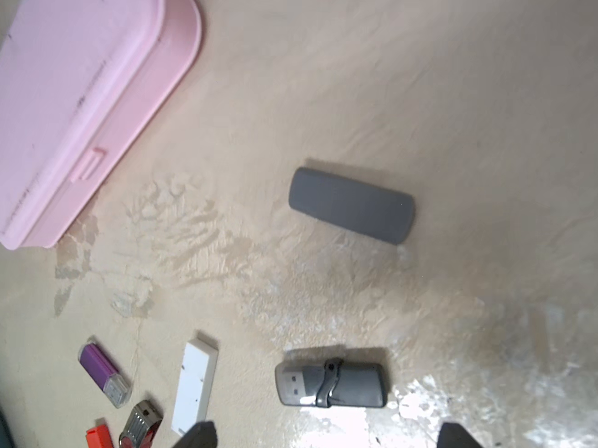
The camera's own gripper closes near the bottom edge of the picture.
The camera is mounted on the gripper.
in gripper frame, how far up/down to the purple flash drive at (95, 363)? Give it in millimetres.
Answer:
Move the gripper 65mm down.
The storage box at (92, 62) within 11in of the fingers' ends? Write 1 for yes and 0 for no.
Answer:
1
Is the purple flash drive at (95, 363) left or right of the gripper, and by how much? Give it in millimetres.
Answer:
Maybe 164mm to the left.
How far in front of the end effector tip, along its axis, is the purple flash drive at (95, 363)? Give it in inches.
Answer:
4.0in ahead.
